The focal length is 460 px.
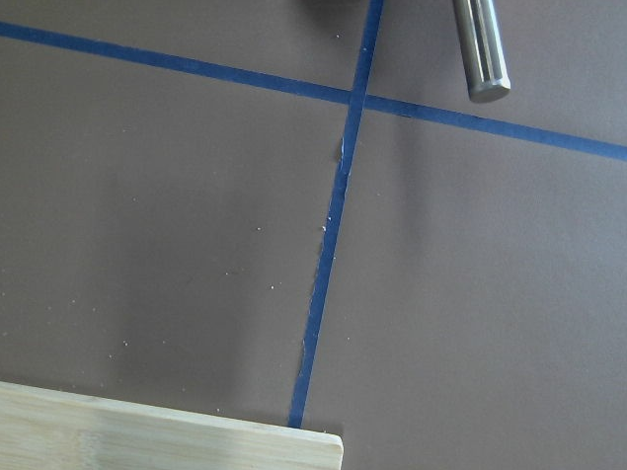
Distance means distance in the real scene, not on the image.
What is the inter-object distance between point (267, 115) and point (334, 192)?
7.3 cm

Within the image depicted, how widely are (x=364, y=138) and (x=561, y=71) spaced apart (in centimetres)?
15.3

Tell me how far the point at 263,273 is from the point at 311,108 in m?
0.124

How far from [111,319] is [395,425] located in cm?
21.8

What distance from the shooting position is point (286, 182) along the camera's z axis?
328 millimetres

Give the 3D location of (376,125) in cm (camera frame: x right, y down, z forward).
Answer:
(4.6, -7.9, 32.9)

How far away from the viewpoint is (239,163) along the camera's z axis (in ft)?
1.073

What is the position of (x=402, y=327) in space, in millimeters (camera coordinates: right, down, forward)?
(64, 67, 331)

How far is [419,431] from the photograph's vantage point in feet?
1.088

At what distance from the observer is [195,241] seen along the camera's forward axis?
0.327 m

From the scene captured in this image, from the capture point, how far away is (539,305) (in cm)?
33.4

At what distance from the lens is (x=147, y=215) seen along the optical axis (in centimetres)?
32.6

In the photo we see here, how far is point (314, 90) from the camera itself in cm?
32.7

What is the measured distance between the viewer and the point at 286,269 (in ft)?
1.078

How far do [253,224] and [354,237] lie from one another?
7.4 cm

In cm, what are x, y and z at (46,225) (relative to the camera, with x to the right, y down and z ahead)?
(-19.0, -0.7, 32.5)

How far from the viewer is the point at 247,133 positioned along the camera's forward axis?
0.327m

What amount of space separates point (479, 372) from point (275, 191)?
0.198 meters
